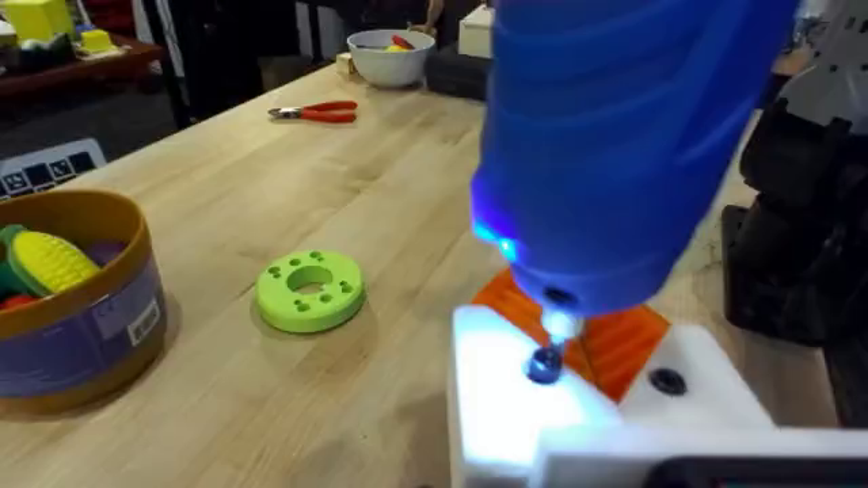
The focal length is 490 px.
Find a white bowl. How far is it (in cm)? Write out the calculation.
Position in the image: (391, 57)
Edge pixels: (351, 58), (425, 58)
Size in pixels = 425 − 351 = 74 px
Real size ≈ 12.4 cm
Depth = focal length × real size ÷ size in pixels = 490 × 12.4 ÷ 74 = 82.1 cm
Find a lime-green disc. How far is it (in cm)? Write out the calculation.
Position in the image: (309, 289)
Edge pixels: (255, 291), (365, 291)
Size in pixels = 365 − 255 = 110 px
Real size ≈ 8.8 cm
Depth = focal length × real size ÷ size in pixels = 490 × 8.8 ÷ 110 = 39.2 cm
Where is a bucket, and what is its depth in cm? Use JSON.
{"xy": [68, 326], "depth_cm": 28.9}
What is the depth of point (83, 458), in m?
0.302
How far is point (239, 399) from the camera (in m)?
0.339
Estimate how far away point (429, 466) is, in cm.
30.3
